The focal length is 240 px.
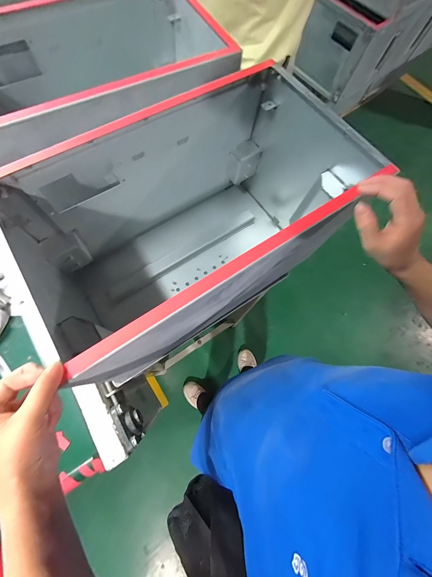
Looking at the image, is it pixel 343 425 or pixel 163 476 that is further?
pixel 163 476

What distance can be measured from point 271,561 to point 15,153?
0.609 metres

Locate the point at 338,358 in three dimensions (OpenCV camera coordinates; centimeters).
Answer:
(67.7, 38.4, 142.8)

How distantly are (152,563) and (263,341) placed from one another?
1.046 meters

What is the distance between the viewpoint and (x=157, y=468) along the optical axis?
1.133 m

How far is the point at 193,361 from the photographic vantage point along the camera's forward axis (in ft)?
4.067

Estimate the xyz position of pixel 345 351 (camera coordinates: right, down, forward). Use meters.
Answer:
(0.718, 0.346, 1.433)

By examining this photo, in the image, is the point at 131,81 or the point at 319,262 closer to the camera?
the point at 131,81

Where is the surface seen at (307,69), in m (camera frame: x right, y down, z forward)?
(0.484, -1.178, 1.296)

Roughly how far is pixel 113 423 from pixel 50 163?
0.486m

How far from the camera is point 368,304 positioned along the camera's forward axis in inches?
52.82

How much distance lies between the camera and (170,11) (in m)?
0.557

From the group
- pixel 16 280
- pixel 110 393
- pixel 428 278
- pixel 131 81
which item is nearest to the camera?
pixel 16 280

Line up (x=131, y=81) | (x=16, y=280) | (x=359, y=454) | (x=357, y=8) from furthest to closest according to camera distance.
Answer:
(x=357, y=8)
(x=131, y=81)
(x=16, y=280)
(x=359, y=454)

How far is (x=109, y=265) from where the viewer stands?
628mm

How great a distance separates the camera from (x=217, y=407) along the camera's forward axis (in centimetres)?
45.9

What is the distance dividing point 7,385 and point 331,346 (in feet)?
4.899

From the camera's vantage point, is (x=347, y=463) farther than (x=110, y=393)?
No

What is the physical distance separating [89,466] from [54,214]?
49.4cm

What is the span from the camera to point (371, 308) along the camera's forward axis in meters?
1.350

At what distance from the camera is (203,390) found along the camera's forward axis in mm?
1168

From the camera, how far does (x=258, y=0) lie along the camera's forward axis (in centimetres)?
51.7

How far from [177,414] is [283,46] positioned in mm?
1404
